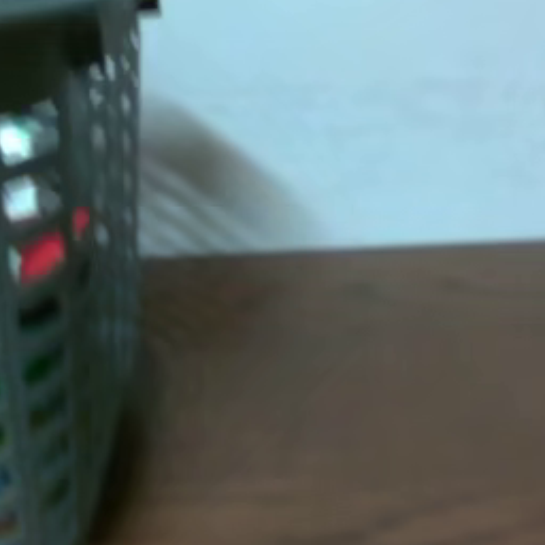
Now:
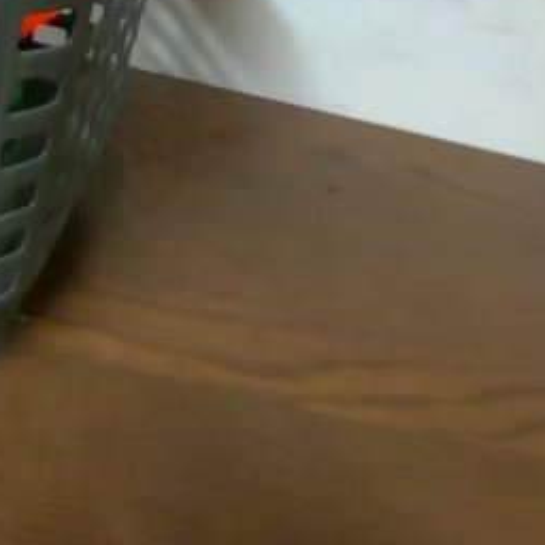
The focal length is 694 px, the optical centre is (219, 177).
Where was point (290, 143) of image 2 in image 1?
[313, 291]
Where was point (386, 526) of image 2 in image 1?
out of view
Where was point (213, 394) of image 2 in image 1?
out of view
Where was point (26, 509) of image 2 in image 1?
out of view
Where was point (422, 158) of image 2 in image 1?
[443, 269]
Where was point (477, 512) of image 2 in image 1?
out of view
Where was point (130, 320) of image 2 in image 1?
[194, 523]
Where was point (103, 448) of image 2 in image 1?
out of view
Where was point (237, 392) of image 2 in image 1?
out of view
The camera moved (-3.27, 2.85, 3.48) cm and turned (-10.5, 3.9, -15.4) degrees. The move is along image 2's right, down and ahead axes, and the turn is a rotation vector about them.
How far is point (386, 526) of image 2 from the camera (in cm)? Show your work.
Same point in image 1: out of view, so can't triangulate
Depth by eye ≈ 28.1 cm
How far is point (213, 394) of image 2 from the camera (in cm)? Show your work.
Same point in image 1: out of view, so can't triangulate
Depth by eye ≈ 32.2 cm
